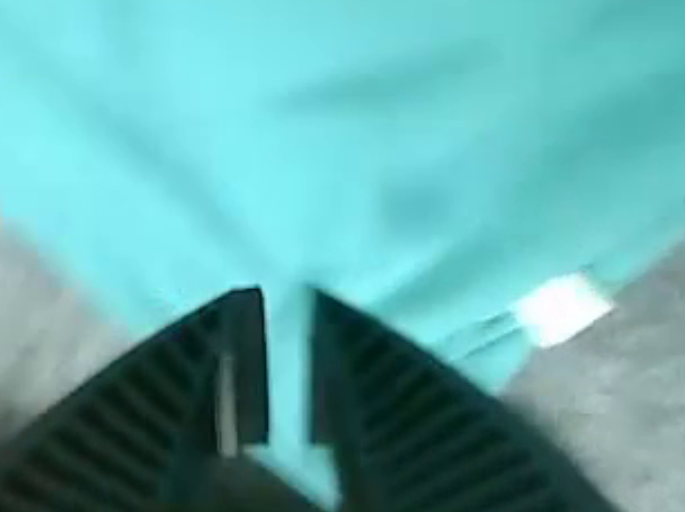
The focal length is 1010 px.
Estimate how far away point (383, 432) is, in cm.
10.1
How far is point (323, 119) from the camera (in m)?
0.199
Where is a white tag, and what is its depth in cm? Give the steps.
Pixel: (556, 311)
Edge pixels: (529, 329), (594, 286)
Size in pixels = √((594 − 529)² + (329 − 286)²) = 78 px
Real size ≈ 1.6 cm
Depth = focal length × real size ÷ size in pixels = 1010 × 1.6 ÷ 78 = 20.7 cm
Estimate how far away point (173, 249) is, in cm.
21.2
